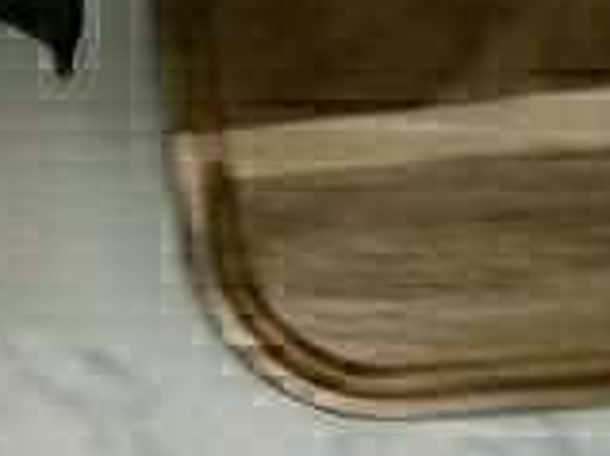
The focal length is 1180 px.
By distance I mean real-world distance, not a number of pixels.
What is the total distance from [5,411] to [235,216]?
3.70 inches

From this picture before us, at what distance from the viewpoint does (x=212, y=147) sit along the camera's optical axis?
351 millimetres

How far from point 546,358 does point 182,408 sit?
108mm

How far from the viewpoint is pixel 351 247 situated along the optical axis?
1.157 ft

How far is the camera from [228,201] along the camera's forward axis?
0.351m

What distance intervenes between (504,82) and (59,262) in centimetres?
14.2

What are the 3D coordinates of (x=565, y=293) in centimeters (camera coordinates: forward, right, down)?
(35.7, 7.4, 1.9)

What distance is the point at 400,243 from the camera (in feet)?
1.161

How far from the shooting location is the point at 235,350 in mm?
363

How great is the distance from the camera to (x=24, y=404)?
35.7 centimetres

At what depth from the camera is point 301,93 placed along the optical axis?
35.4 cm

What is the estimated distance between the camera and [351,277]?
35.2 centimetres

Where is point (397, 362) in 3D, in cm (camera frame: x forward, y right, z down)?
(35.2, 2.7, 3.9)

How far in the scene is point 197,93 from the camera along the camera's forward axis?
1.154ft

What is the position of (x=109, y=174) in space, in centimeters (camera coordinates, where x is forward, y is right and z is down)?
(36.3, -6.0, -1.7)

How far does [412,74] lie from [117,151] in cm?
9.1

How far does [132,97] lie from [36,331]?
0.257 ft

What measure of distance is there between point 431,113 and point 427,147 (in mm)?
10
